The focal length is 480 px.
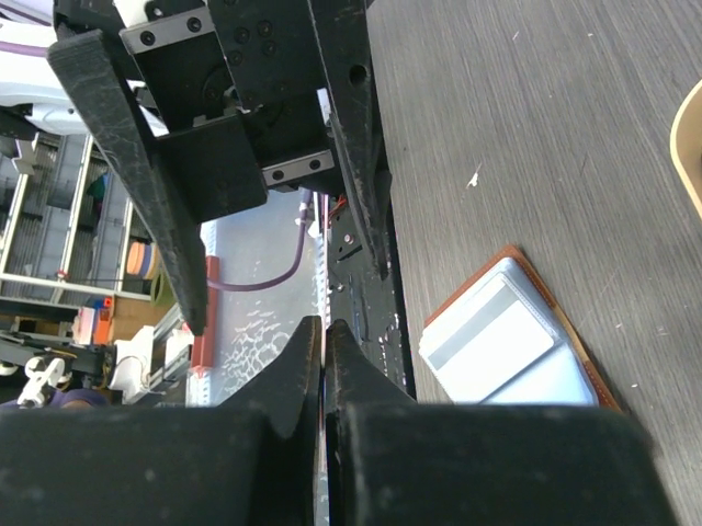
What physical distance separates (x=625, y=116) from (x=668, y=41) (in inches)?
1.86

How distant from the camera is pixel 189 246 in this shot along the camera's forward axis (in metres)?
0.196

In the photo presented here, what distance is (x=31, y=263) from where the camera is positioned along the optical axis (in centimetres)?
336.0

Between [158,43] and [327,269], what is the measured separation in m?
0.372

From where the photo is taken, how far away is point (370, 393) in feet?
0.276

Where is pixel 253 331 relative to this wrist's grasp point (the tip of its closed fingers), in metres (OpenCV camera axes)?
(-0.132, 0.079, 0.532)

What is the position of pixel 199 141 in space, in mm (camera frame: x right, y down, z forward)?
(-70, -55, 215)

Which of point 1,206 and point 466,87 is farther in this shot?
point 1,206

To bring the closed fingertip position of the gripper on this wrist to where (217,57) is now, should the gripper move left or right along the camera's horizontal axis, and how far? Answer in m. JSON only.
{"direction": "left", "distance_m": 0.050}

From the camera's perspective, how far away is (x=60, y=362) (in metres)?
0.972

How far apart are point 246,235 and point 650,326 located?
2.031ft

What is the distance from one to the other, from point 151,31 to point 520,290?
0.255m

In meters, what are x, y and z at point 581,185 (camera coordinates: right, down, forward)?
(0.153, -0.051, 0.320)

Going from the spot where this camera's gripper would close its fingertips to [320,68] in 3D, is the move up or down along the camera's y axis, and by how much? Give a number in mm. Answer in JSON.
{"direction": "up", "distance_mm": 105}

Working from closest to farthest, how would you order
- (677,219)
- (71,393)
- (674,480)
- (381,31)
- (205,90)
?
(205,90), (674,480), (677,219), (381,31), (71,393)

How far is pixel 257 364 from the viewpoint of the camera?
65.0 cm

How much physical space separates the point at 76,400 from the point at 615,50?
1080 mm

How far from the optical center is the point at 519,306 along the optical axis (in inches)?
12.28

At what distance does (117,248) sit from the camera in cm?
348.2

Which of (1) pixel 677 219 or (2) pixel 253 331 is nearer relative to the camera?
(1) pixel 677 219

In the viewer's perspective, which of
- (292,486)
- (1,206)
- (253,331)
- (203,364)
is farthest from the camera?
(1,206)

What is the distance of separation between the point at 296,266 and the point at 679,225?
415 millimetres

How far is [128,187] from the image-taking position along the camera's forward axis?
18.5cm

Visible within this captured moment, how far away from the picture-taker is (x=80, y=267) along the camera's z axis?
11.295 feet

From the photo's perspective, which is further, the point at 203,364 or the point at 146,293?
the point at 146,293

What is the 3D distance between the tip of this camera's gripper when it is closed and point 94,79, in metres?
0.128

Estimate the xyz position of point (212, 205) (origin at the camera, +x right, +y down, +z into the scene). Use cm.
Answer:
(-7.0, -2.9, 23.7)
